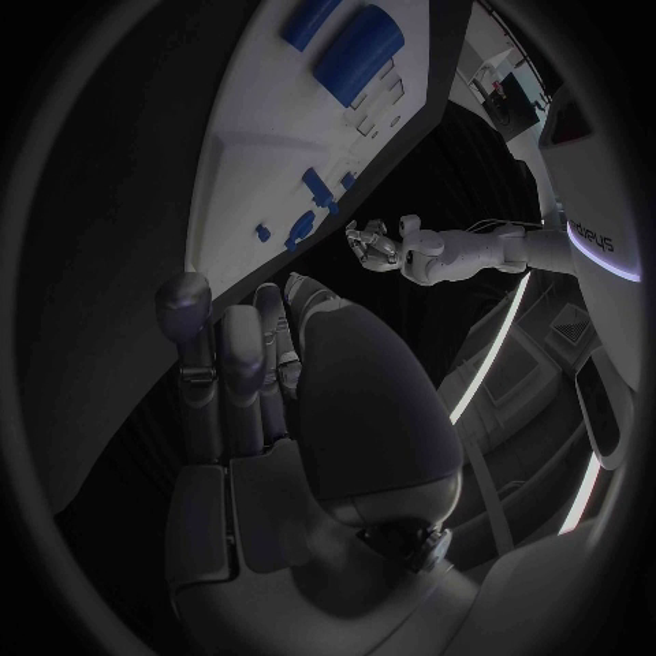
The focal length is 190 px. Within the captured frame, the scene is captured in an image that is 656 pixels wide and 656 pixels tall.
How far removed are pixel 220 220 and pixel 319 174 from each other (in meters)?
0.147

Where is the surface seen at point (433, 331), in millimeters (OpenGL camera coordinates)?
(705, -21, -1050)

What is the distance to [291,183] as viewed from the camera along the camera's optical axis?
181 millimetres

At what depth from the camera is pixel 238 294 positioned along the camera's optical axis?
0.372 m

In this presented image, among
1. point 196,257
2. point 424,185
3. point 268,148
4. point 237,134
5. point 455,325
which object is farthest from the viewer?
point 455,325

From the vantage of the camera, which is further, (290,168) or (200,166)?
(290,168)

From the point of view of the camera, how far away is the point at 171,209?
104 mm

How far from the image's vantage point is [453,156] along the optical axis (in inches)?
29.45

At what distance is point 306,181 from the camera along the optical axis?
18.5cm

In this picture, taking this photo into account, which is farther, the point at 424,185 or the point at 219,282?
the point at 424,185

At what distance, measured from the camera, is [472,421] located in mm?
1562

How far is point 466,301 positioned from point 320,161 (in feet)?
4.332

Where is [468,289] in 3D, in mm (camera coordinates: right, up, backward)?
(996, 211, -1026)

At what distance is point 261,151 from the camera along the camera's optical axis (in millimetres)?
113

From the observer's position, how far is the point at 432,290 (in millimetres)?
988

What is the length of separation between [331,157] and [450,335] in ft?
4.106

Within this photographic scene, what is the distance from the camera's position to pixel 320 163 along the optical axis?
0.639ft

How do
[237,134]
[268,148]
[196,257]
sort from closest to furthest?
[237,134]
[268,148]
[196,257]

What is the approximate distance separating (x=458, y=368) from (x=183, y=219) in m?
2.841

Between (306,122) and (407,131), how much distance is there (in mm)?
384

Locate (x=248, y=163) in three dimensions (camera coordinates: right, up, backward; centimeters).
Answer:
(-5.7, 10.0, -11.2)

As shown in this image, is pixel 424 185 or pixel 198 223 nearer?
pixel 198 223

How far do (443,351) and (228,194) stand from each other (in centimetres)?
135.4
